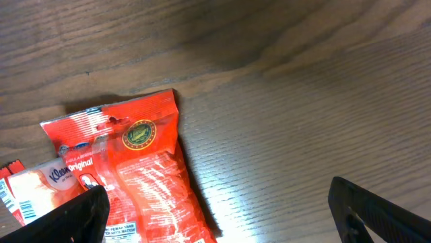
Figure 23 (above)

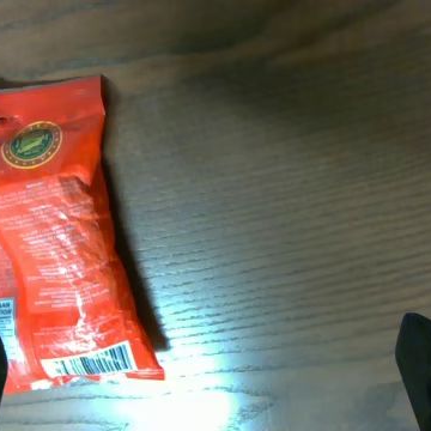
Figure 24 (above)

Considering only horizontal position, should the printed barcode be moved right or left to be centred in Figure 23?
right

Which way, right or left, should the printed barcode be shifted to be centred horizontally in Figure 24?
right

